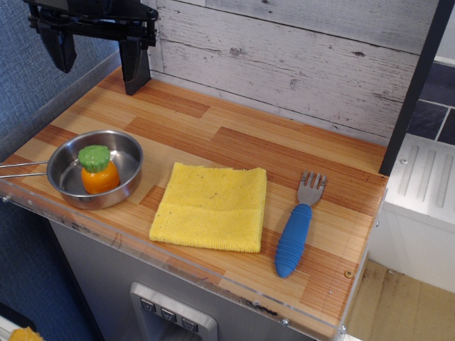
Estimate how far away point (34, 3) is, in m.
0.33
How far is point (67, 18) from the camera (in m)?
0.35
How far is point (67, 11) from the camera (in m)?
0.33
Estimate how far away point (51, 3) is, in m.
0.33
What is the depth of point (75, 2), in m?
0.32
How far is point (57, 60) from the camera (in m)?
0.36
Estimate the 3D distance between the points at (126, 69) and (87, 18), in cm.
5.5
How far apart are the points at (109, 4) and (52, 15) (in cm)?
4.6
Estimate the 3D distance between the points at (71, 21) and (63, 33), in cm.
1.2
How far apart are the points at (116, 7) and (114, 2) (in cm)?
0.6
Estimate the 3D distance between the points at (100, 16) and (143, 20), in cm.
3.2
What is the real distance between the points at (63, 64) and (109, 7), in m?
0.07
